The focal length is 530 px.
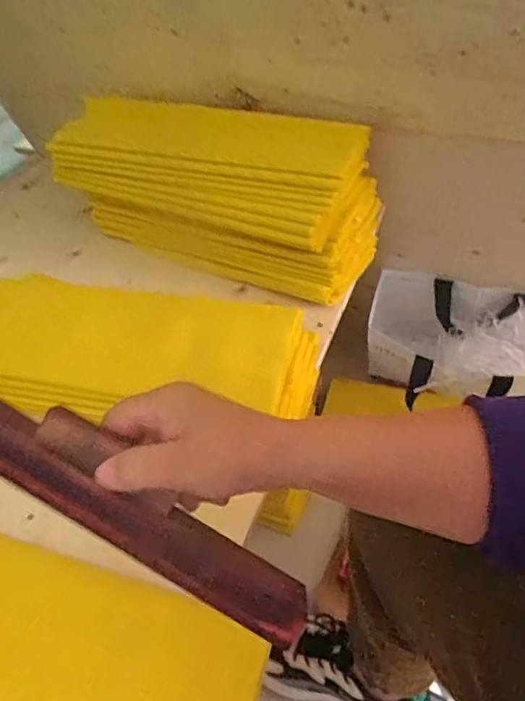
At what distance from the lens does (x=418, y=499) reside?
315 mm

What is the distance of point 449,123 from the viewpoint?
0.635m

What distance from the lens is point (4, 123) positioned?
40.82 inches

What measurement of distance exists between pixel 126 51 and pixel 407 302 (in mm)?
597

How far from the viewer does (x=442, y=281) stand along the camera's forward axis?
35.41 inches

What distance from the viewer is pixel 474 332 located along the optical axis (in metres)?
0.956

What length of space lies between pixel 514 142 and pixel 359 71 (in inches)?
7.80

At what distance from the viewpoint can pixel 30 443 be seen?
29.6cm

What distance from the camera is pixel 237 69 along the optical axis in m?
0.674

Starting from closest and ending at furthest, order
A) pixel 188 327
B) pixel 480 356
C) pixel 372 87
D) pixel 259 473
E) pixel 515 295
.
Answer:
pixel 259 473, pixel 188 327, pixel 372 87, pixel 515 295, pixel 480 356

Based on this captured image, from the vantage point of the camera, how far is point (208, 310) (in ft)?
1.775

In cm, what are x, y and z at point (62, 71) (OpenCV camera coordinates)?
(-28.8, -40.1, 77.0)

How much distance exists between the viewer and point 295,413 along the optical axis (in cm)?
48.3

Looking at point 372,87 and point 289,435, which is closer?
point 289,435

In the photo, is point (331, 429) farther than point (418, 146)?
No

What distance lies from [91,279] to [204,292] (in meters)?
0.168

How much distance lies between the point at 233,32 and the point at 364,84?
6.49 inches

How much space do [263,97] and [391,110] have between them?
0.551ft

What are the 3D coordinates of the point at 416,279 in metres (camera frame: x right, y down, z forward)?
(0.263, -0.121, 0.916)

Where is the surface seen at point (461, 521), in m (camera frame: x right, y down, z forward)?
(0.117, 0.100, 0.315)

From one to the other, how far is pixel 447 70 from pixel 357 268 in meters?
0.234

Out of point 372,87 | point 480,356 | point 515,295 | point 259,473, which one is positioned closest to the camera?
point 259,473

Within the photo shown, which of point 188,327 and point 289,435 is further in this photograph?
point 188,327
